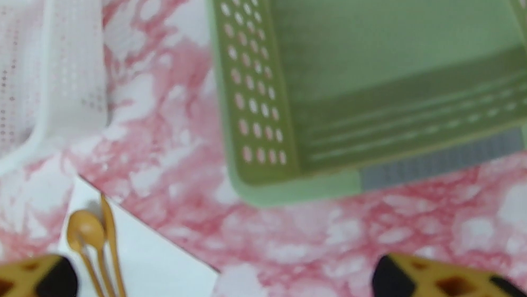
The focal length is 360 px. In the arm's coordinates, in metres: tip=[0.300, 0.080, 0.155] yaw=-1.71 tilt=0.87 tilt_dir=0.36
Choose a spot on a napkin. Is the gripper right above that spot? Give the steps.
Napkin: at (161, 282)
Spot straight below the gripper: (342, 233)
Offset right in the picture: about -0.160 m
Offset up in the picture: about -0.051 m
Picture right, in the arm's axes = (cos(yaw), sin(yaw)) = (cos(-1.71), sin(-1.71)) = (-0.139, -0.990)
Picture up, in the arm's axes = (-sin(yaw), cos(yaw)) = (0.990, -0.139)
Move = offset right * picture right + offset up * picture up = -0.160 * (-0.139, -0.990) + (-0.051) * (0.990, -0.139) = (-0.028, 0.165) m
Goal = tip + move = (0.300, 0.080) + (-0.028, 0.165) = (0.272, 0.245) m
Distance to move = sqrt((-0.028)^2 + 0.165^2) = 0.167 m
Lined up (within 0.02 m)? 0.167 >= 0.02, so no
